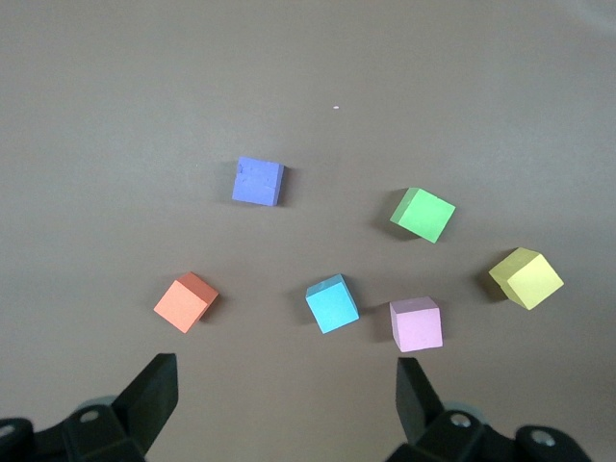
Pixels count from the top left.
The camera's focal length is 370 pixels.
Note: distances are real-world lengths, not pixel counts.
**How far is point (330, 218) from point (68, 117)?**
around 17.4 inches

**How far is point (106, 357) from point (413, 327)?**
around 20.0 inches

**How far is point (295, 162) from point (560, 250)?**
around 17.6 inches

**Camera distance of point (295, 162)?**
around 22.9 inches

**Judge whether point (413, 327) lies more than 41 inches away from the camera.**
no

